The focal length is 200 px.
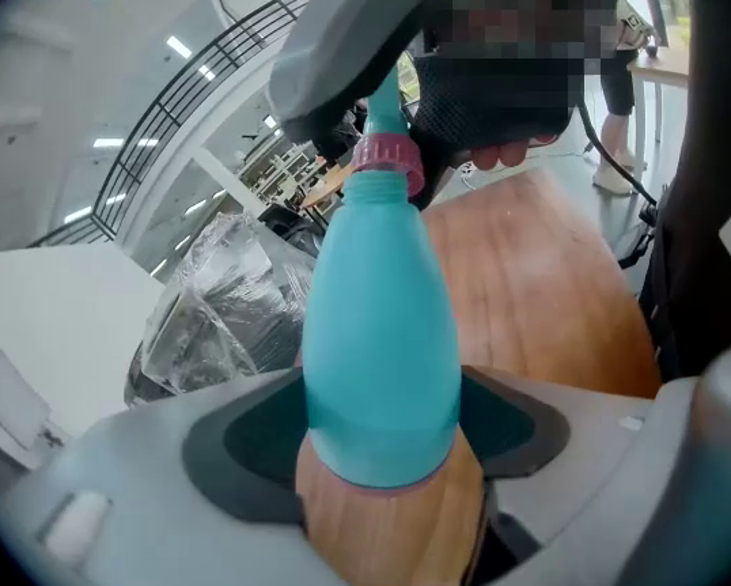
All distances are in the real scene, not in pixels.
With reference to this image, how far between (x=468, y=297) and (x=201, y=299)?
0.533 metres

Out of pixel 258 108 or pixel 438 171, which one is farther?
pixel 258 108

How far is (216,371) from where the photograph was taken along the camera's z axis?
498 millimetres

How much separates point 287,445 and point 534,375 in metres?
0.244

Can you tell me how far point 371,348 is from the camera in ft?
0.210

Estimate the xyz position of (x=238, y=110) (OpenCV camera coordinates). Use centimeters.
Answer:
(-195.8, -259.7, 208.9)

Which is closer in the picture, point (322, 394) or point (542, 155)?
point (322, 394)

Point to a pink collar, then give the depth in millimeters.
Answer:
[389, 165], 64 millimeters

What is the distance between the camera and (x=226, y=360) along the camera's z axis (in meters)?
0.453

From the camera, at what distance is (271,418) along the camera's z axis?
59mm

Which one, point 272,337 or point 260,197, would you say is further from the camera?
point 260,197

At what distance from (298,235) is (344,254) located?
4.520 feet

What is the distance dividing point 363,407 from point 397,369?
0.71 inches

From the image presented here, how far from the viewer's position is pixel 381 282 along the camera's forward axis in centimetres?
6.3

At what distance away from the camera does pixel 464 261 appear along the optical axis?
0.319 metres

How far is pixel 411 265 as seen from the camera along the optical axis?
0.206 ft

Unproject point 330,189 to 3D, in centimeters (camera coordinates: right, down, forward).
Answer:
(-23.9, -68.0, 125.2)

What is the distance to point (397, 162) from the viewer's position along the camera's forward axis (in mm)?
62
